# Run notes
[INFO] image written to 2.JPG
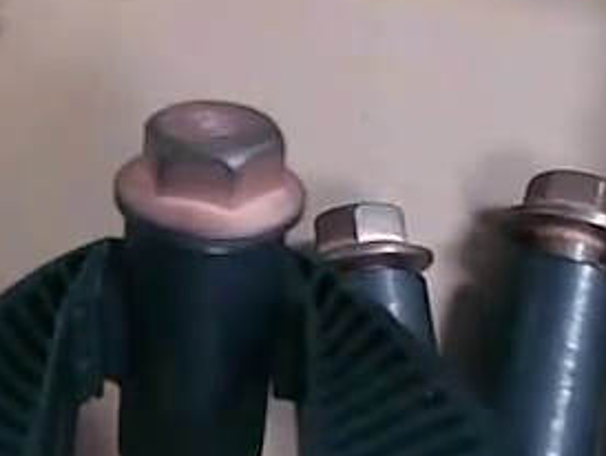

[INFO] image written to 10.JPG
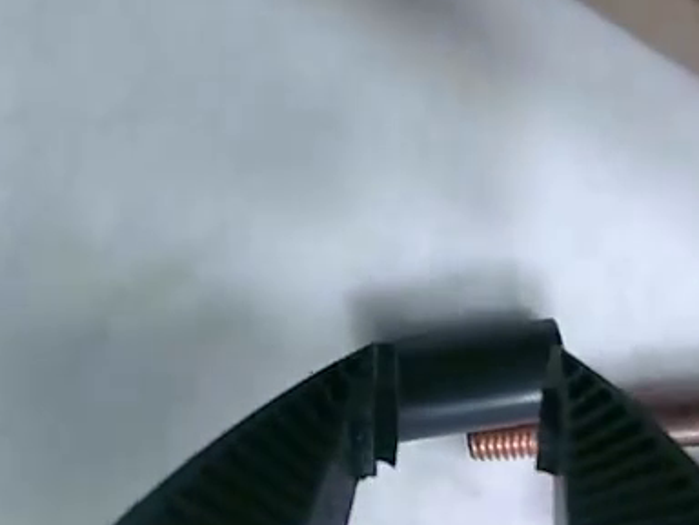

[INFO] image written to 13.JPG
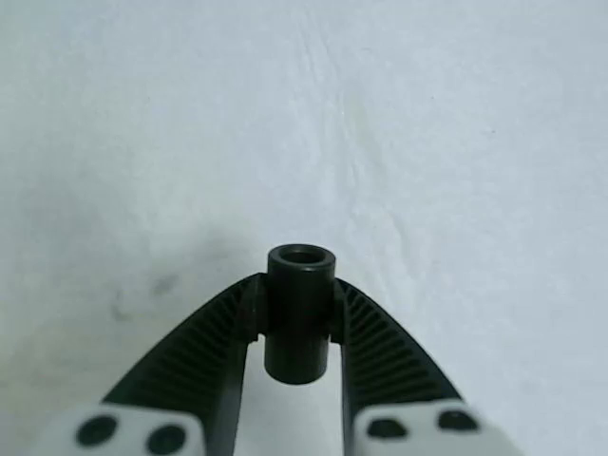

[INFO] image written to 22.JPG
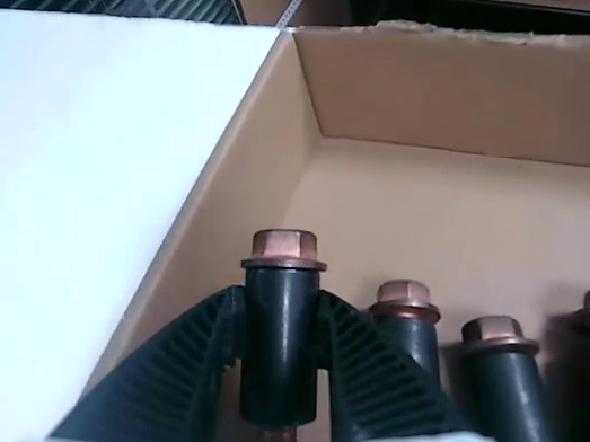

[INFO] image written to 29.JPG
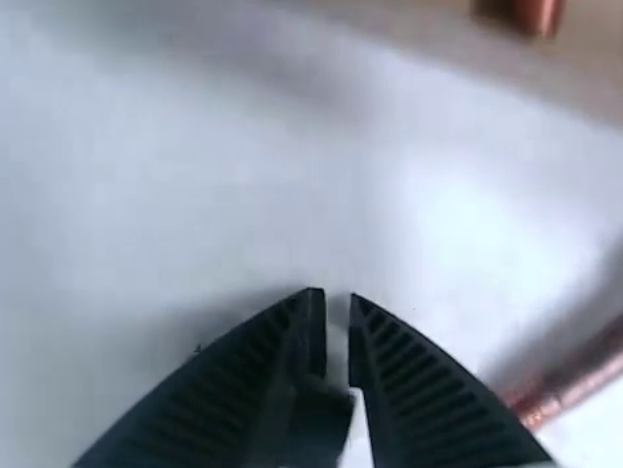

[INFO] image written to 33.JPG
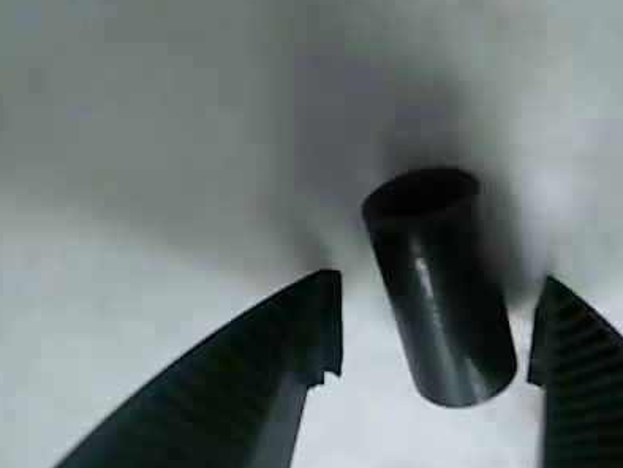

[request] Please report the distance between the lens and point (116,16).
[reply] ~10.7 centimetres
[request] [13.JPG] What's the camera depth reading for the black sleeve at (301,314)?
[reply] ~12.6 centimetres
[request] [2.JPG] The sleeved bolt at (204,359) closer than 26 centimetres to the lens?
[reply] Yep
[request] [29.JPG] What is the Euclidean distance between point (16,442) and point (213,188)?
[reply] ~7.1 centimetres
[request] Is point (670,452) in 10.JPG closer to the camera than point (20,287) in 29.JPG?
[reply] Yep
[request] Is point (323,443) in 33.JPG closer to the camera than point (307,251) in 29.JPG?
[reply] Nope
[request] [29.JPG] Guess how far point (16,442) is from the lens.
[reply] ~13.5 centimetres
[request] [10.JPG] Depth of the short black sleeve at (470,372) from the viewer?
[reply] ~13.6 centimetres
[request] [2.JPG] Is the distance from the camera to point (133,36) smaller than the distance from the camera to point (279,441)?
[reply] Nope
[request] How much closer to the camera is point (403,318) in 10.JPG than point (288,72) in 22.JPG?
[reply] 4.2 centimetres
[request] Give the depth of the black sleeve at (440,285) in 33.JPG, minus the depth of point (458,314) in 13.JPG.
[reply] -6.4 centimetres
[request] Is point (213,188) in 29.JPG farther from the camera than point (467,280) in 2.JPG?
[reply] Nope
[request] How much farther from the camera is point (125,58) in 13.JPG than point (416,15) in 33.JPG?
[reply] 10.2 centimetres
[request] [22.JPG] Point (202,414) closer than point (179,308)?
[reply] Yep
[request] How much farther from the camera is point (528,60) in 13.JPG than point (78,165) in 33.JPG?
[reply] 6.4 centimetres
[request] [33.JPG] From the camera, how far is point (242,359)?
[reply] ~10.8 centimetres
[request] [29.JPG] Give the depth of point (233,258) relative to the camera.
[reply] ~12.0 centimetres
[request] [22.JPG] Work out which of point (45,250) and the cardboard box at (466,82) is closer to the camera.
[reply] The cardboard box at (466,82)
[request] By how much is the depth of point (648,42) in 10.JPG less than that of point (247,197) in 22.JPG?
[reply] 4.7 centimetres
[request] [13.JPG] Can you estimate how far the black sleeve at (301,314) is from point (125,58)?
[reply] ~15.7 centimetres
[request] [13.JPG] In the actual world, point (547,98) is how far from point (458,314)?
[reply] ~9.9 centimetres
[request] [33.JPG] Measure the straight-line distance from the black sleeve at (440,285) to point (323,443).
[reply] ~5.4 centimetres
